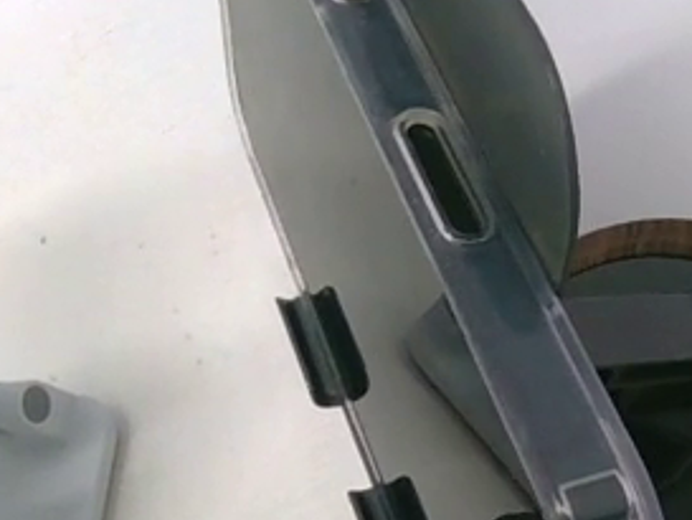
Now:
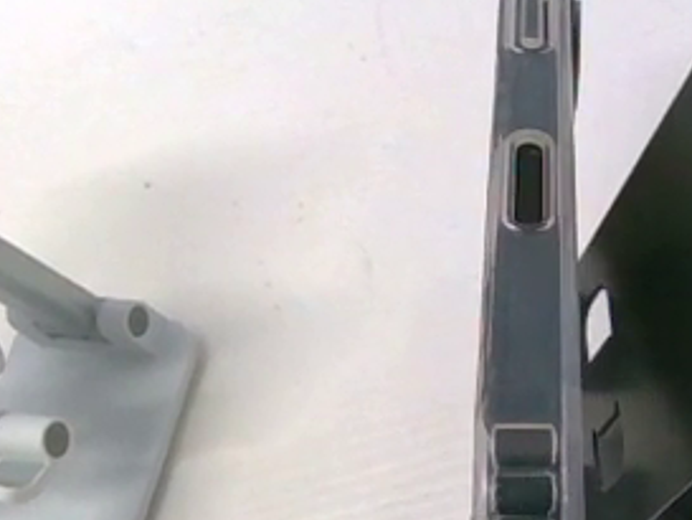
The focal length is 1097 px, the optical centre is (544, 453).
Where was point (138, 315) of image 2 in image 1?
[35, 398]
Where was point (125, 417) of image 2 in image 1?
[42, 517]
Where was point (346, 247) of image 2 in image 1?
[269, 276]
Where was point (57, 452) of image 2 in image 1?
out of view
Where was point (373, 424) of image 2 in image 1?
[326, 485]
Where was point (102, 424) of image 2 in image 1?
out of view
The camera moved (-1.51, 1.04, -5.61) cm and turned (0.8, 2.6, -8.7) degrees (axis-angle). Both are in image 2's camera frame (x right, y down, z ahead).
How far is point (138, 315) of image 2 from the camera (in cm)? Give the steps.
Same point in image 1: (35, 398)
Lens distortion: small
Without the rotation = (35, 398) rotated by (-0.8, -2.6, 8.7) degrees = (-13, 330)
Shift in x = -13 - 138 = -151 px
Pixels from centre = -13 - 544 = -557 px
Depth = (focal length * move right - pixels from centre * move ahead) / shift = (1097 * (-1.51) - (-557) * (-5.61)) / (-151) = (-1656.47 - 3124.77) / (-151) = -4781.24 / (-151) = 31.7 cm
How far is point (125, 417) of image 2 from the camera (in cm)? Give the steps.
Same point in image 1: (42, 517)
Lens distortion: small
Without the rotation = (42, 517) rotated by (-0.8, -2.6, 8.7) degrees = (-25, 452)
Shift in x = -25 - 125 = -150 px
Pixels from centre = -25 - 544 = -569 px
Depth = (focal length * move right - pixels from centre * move ahead) / shift = (1097 * (-1.51) - (-569) * (-5.61)) / (-150) = (-1656.47 - 3192.09) / (-150) = -4848.56 / (-150) = 32.3 cm
